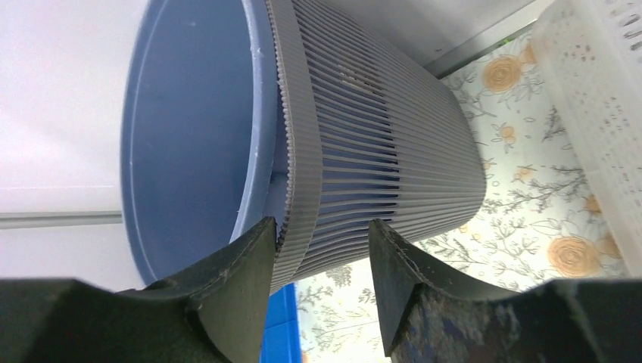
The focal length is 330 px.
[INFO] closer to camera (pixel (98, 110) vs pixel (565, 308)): pixel (565, 308)
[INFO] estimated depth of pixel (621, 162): 271 mm
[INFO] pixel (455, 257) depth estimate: 390 mm
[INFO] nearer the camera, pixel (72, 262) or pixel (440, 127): pixel (440, 127)
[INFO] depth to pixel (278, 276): 150 mm
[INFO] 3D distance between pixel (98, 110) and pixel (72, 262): 561 mm
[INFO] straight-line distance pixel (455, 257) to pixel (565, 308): 389 mm
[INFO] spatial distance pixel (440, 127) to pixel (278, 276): 197 mm
